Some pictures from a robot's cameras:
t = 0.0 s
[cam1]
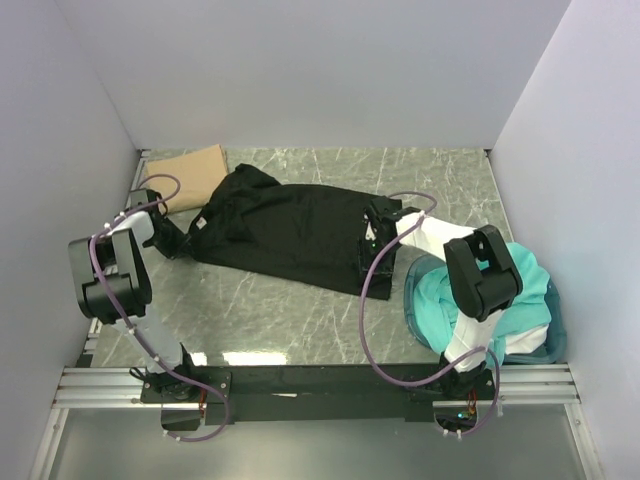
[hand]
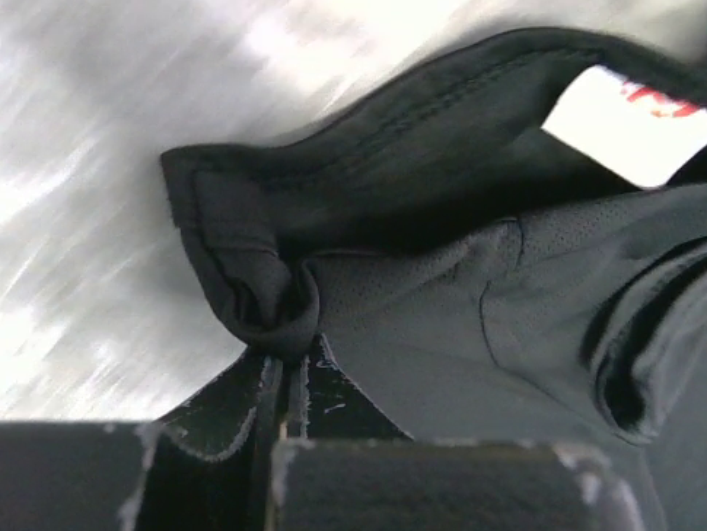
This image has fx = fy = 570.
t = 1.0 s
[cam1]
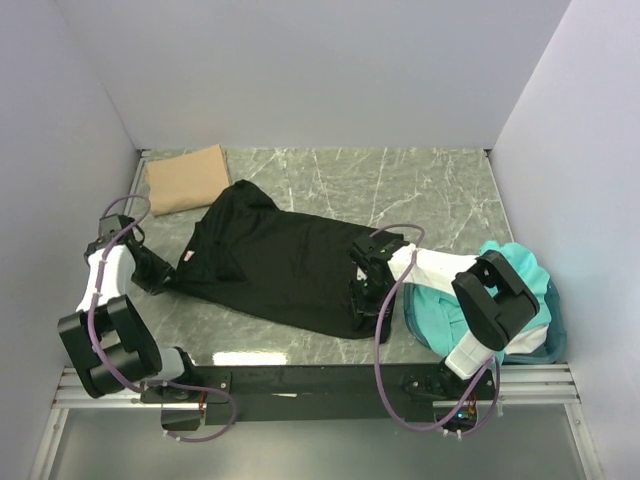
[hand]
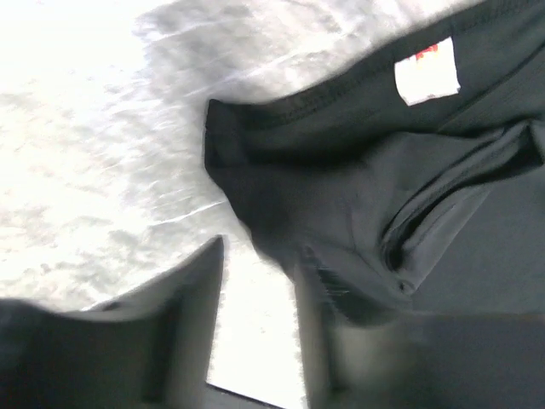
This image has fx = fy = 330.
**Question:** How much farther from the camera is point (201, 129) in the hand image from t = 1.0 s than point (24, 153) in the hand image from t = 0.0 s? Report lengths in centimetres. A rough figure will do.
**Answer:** 7 cm

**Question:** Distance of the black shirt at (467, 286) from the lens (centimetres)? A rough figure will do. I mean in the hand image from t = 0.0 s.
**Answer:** 16 cm

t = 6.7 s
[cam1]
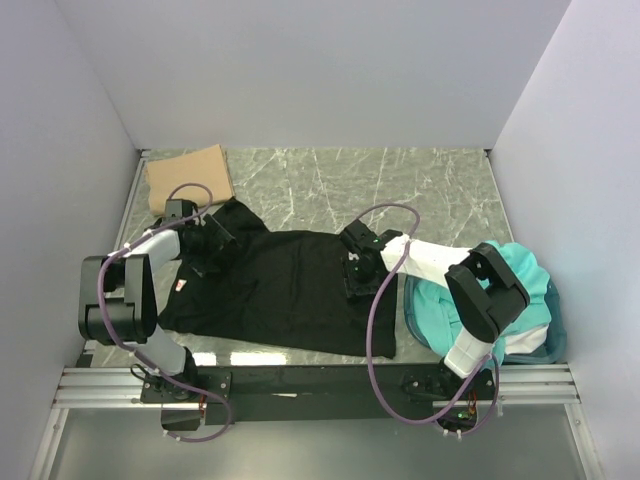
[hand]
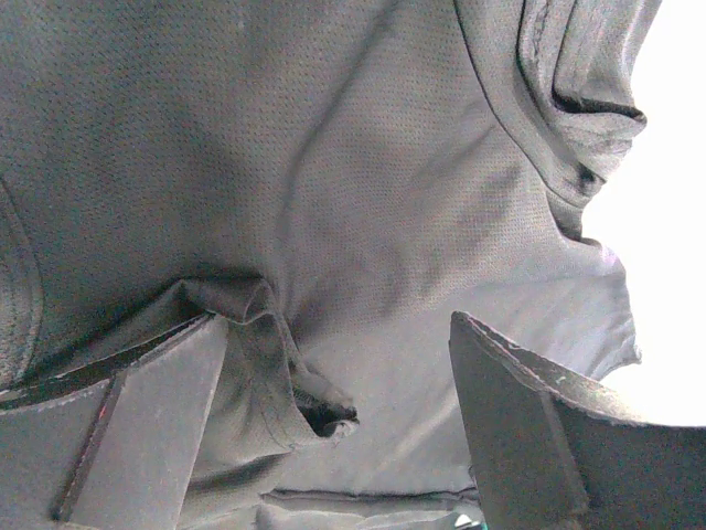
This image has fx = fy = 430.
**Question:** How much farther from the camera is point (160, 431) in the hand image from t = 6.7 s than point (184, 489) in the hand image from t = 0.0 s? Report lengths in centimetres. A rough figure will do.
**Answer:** 6 cm

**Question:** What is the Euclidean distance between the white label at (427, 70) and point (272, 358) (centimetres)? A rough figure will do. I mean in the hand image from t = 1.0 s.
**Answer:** 28 cm

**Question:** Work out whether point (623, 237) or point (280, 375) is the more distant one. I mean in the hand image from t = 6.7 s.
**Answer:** point (623, 237)

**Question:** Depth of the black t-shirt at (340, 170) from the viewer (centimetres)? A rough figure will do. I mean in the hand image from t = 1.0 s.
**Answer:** 19 cm

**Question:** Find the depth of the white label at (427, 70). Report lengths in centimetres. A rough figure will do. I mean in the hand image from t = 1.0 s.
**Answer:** 17 cm

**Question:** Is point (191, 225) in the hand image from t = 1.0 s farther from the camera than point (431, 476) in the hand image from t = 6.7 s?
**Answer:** no

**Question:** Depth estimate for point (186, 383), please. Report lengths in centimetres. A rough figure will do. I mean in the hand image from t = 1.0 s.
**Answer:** 9 cm

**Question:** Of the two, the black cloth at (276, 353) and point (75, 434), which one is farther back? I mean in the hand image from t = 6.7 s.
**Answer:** the black cloth at (276, 353)

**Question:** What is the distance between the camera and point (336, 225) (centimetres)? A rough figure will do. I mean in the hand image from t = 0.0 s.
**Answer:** 14 cm

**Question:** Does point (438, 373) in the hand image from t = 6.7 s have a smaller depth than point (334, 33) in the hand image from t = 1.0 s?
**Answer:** no

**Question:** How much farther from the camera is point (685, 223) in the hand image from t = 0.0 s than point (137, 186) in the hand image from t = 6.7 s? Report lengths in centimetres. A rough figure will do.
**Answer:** 6 cm

